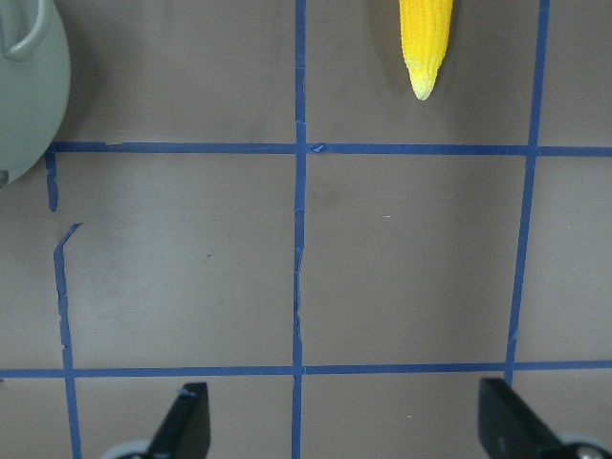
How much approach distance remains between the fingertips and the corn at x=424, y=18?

About 25cm.

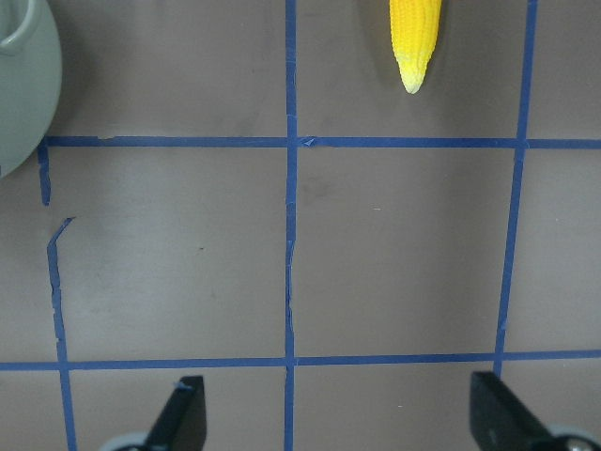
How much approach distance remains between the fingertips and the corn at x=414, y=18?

About 25cm.

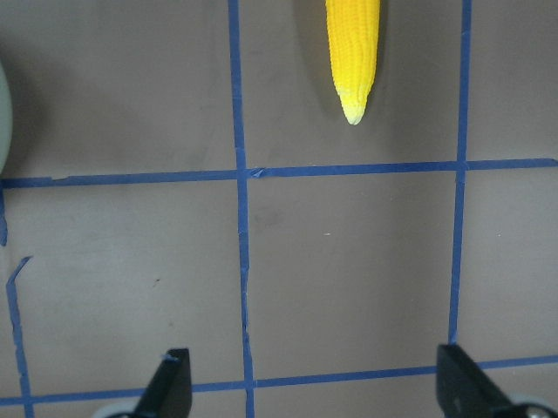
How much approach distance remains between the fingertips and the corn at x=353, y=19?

About 23cm.

